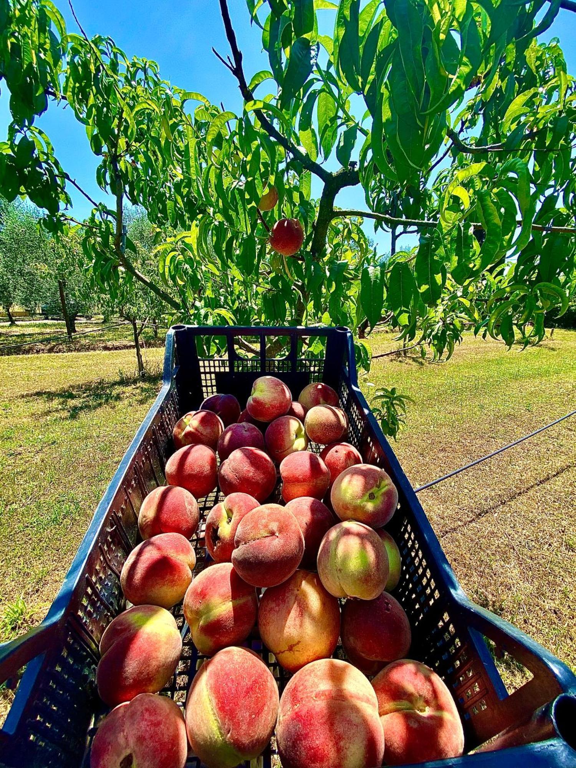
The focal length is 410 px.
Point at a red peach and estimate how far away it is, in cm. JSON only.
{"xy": [219, 608], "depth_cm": 30.0}
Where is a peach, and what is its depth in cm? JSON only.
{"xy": [137, 653], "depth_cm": 28.1}
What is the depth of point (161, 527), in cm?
33.9
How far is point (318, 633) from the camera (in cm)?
29.5
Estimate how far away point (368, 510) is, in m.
0.326
